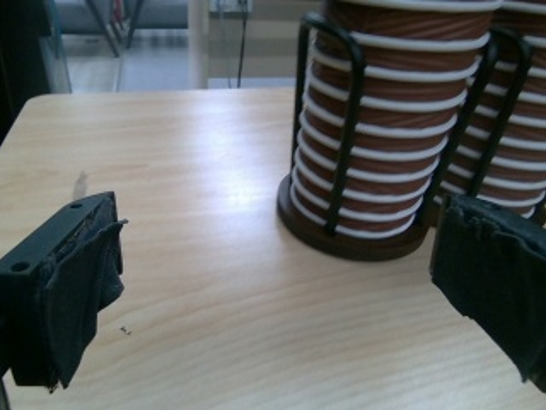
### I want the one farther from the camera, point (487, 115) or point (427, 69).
point (487, 115)

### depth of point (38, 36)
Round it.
around 1.14 m

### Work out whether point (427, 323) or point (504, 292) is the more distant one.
point (427, 323)

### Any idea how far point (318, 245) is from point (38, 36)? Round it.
around 1.34 m

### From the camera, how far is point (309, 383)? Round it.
around 0.17 m

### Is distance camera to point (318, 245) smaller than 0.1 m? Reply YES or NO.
NO

